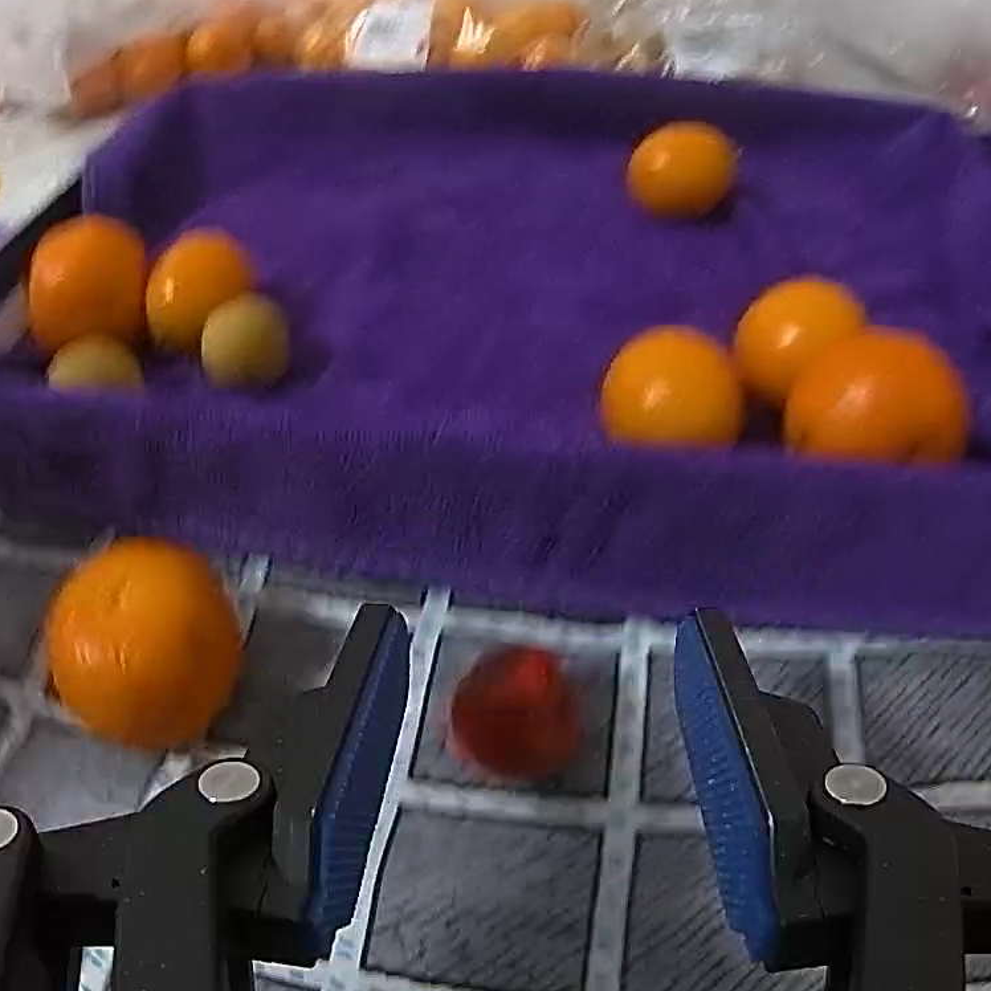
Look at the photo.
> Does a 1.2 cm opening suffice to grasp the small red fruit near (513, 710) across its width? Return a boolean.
false
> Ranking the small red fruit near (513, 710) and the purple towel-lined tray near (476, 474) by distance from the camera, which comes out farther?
the purple towel-lined tray
